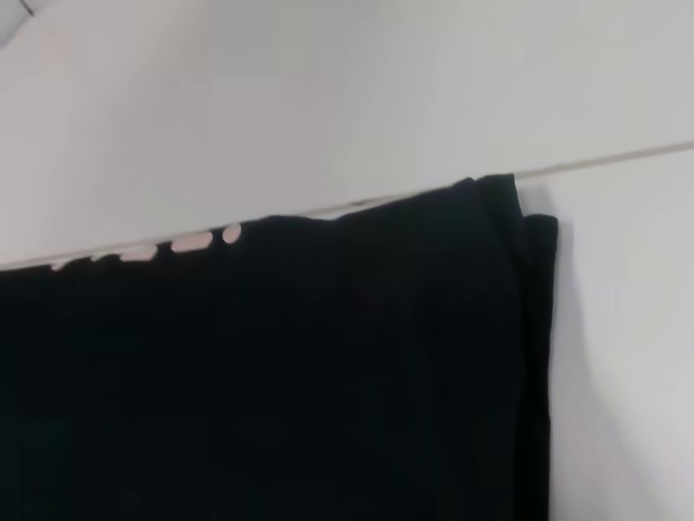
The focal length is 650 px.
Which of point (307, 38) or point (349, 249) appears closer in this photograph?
point (349, 249)

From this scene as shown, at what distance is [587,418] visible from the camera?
255 millimetres

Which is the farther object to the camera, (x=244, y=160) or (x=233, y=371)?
(x=244, y=160)

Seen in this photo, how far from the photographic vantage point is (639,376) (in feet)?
0.844

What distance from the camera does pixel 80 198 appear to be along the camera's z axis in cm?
55.4

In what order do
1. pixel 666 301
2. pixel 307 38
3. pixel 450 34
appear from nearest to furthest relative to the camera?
pixel 666 301 → pixel 450 34 → pixel 307 38

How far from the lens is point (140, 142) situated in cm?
57.6

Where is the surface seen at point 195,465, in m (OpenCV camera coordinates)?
(-0.076, 0.097, 0.317)

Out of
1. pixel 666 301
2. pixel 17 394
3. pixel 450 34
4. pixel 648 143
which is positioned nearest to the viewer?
pixel 666 301

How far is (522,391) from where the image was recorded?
0.897 ft

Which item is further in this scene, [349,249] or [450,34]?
[450,34]

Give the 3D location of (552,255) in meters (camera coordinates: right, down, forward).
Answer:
(0.093, -0.003, 0.310)

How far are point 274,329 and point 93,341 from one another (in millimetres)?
134

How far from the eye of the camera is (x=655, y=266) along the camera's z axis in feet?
0.938

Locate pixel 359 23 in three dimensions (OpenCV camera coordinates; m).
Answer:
(0.005, -0.199, 0.550)

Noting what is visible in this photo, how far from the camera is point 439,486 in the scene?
0.854 ft

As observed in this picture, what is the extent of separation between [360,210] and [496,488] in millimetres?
186

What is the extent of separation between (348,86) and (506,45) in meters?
0.118

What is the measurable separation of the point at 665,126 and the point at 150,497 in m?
0.311

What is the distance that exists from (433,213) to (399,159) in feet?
0.208

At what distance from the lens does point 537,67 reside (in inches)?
16.13

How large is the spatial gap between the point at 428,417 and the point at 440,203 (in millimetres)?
128

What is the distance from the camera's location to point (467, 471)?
0.261 meters
